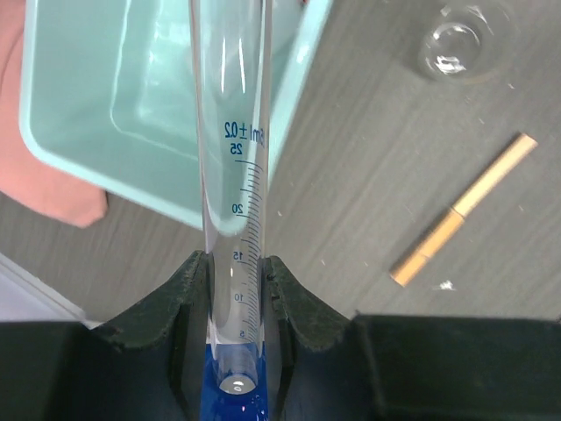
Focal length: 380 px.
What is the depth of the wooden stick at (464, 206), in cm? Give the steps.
Real size ≈ 17.8 cm
Edges: (396, 280), (530, 136)
Apparent size = sqrt((530 - 396)^2 + (280 - 136)^2) = 197 px
Distance = focal length * real size / apparent size = 380 * 17.8 / 197 = 34.3 cm
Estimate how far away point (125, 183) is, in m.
0.312
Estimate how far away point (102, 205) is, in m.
0.476
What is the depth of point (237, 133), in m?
0.119
